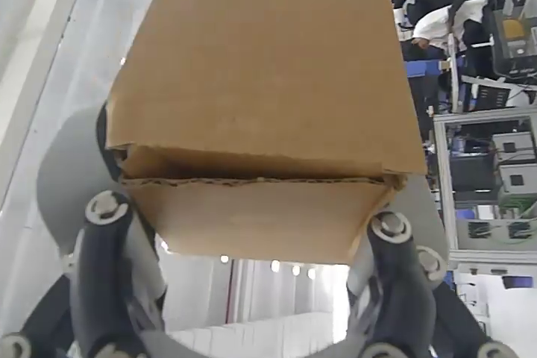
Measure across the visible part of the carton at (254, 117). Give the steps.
True size: about 7.8 cm
Edges: (106, 113), (416, 123)
Size in pixels = sqrt((416 - 106)^2 + (123 - 113)^2) = 310 px
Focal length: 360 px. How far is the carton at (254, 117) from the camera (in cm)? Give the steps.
Depth = focal length * true size / size in pixels = 360 * 7.8 / 310 = 9.1 cm
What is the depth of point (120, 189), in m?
0.09
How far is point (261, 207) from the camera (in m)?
0.10
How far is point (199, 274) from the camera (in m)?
6.05
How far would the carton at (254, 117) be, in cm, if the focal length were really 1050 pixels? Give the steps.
Depth = focal length * true size / size in pixels = 1050 * 7.8 / 310 = 26.4 cm
